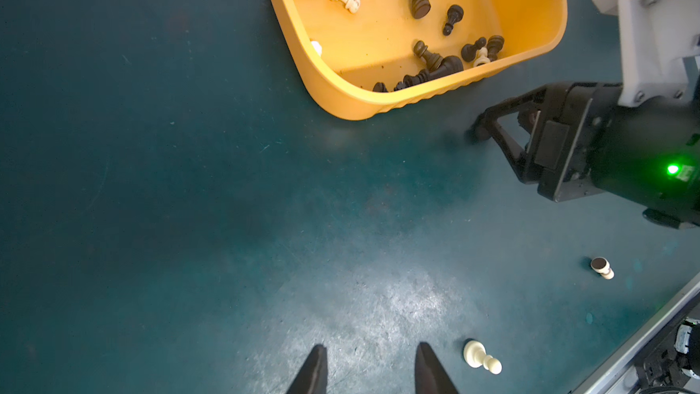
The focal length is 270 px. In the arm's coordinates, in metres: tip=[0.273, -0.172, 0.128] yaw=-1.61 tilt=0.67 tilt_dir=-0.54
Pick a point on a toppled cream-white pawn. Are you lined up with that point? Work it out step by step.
Toppled cream-white pawn: at (475, 356)
Spot straight below the gripper: (317, 300)
Gap right in the image: about 0.140 m
Gap up in the image: about -0.055 m
Image right, in the arm's axes = (cos(yaw), sin(yaw)) = (cos(-1.61), sin(-1.61)) = (-0.039, -0.999)
Image up, in the arm's axes = (-sin(yaw), cos(yaw)) = (0.999, -0.039)
Move = gap right * image right + gap up * image up = 0.140 * (-0.039, -0.999) + (-0.055) * (0.999, -0.039) = (-0.060, -0.138) m
Goal = tip + move = (0.273, -0.172) + (-0.060, -0.138) = (0.213, -0.310) m
Length of the move = sqrt((-0.060)^2 + (-0.138)^2) = 0.150 m
Lined up (within 0.02 m)? 0.150 >= 0.02, so no
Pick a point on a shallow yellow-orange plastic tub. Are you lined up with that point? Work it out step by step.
Shallow yellow-orange plastic tub: at (367, 41)
Spot straight below the gripper: (317, 300)
Gap right in the image: about 0.038 m
Gap up in the image: about 0.203 m
Image right, in the arm's axes = (cos(yaw), sin(yaw)) = (cos(-1.61), sin(-1.61)) = (-0.039, -0.999)
Image up, in the arm's axes = (-sin(yaw), cos(yaw)) = (0.999, -0.039)
Move = gap right * image right + gap up * image up = 0.038 * (-0.039, -0.999) + 0.203 * (0.999, -0.039) = (0.201, -0.046) m
Goal = tip + move = (0.273, -0.172) + (0.201, -0.046) = (0.474, -0.218) m
Length of the move = sqrt(0.201^2 + (-0.046)^2) = 0.206 m
Lined up (within 0.02 m)? 0.206 >= 0.02, so no
